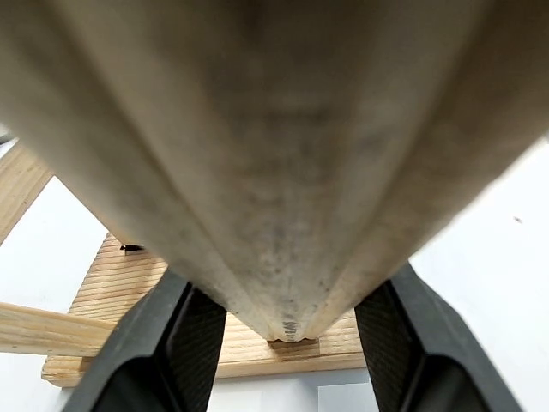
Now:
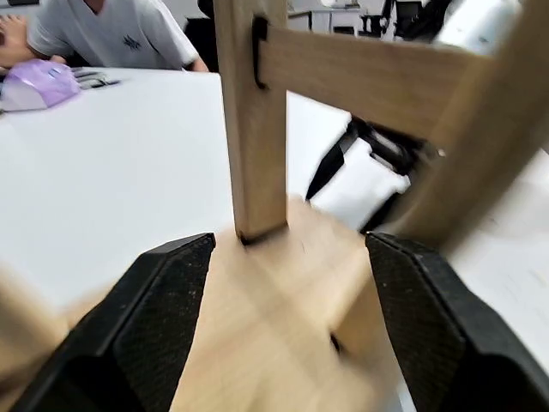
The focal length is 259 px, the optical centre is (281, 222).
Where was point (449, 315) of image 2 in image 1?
on the gripper
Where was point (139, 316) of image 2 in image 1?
on the gripper
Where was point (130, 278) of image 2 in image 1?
on the gripper
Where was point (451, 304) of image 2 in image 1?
on the gripper
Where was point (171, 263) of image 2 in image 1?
on the gripper
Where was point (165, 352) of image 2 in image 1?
on the gripper
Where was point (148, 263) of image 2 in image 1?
on the gripper
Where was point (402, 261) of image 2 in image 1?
on the gripper
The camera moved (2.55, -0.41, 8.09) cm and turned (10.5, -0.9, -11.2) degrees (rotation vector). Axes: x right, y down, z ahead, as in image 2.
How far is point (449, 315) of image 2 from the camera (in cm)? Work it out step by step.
Match in image 1: it moves with the camera, so can't triangulate
Depth: about 5.5 cm
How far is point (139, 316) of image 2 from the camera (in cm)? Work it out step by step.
Match in image 1: it moves with the camera, so can't triangulate
Depth: about 5.5 cm
